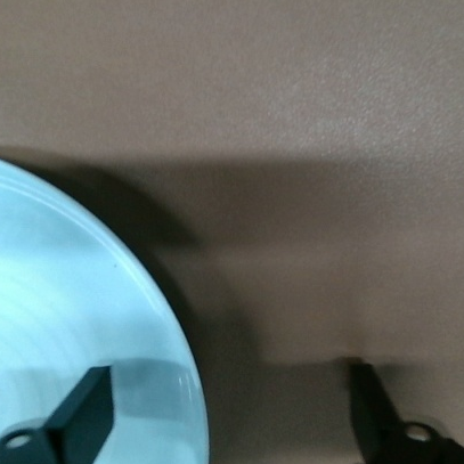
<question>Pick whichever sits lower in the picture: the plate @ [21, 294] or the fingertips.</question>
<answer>The fingertips</answer>
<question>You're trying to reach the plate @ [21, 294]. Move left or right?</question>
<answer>Left</answer>
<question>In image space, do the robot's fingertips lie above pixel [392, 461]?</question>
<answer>Yes</answer>
